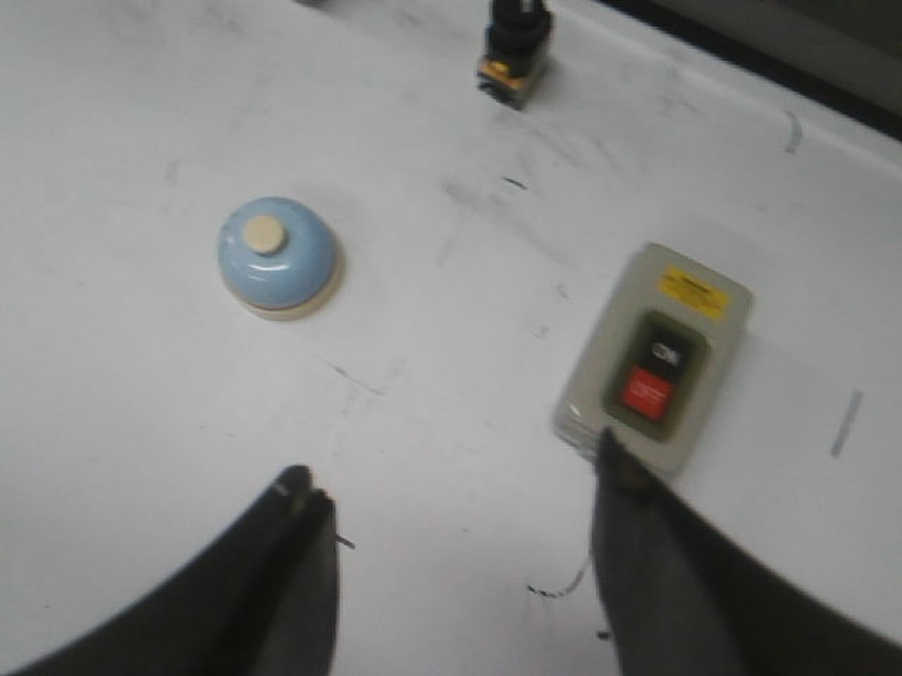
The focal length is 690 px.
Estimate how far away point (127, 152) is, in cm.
39.0
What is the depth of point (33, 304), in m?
0.365
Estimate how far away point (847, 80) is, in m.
0.393
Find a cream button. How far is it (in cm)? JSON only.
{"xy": [264, 235], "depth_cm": 33.2}
